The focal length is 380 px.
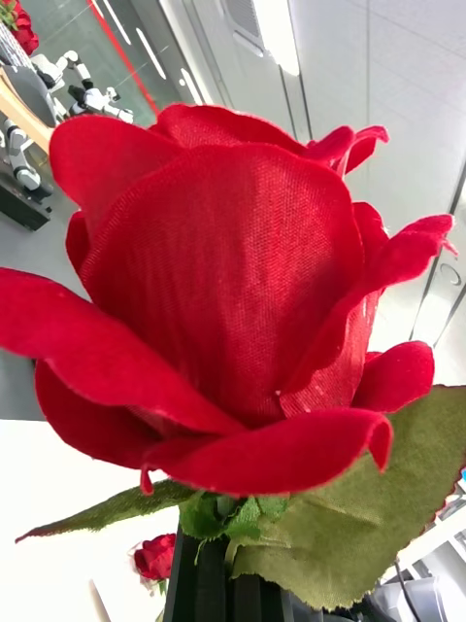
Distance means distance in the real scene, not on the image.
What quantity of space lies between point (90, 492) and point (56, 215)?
430.8 cm

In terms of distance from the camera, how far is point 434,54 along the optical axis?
2.163m

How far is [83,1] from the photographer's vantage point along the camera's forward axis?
382.8cm

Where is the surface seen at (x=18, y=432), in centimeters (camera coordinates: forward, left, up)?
(60.3, 33.9, -19.5)

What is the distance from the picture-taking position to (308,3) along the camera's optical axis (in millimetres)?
2738

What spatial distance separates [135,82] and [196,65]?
82.0 centimetres

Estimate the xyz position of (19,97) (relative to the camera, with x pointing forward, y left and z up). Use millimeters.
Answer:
(577, 324, 328)

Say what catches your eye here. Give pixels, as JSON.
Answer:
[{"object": "red rose", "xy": [223, 321]}]

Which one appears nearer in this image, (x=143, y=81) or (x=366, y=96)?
(x=366, y=96)

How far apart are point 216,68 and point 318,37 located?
6.757 feet

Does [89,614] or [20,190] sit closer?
[89,614]

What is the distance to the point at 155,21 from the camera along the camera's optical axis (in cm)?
439.9

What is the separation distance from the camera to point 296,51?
317.8cm

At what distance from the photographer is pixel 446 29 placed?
202.0cm

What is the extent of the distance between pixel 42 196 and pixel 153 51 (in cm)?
268.0

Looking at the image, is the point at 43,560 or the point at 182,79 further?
the point at 182,79

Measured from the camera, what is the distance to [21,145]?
9.919 ft

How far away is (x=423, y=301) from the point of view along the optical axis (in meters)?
4.031
